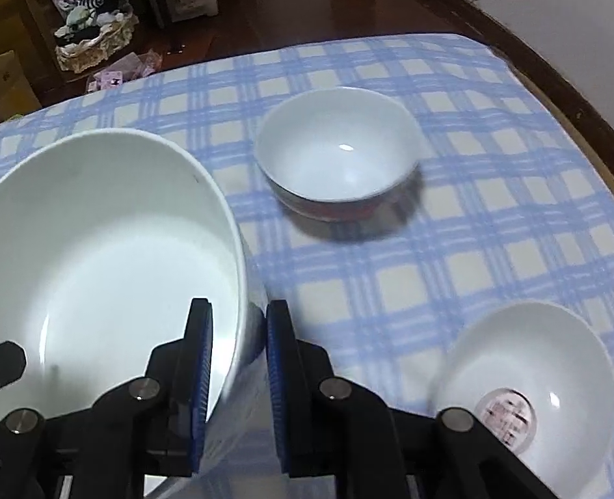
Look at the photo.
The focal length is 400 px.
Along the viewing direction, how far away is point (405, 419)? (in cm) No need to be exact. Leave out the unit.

8

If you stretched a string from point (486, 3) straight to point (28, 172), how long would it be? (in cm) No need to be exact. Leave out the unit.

156

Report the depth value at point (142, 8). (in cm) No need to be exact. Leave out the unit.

126

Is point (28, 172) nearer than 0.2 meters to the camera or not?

yes

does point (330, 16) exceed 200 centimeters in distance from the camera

no

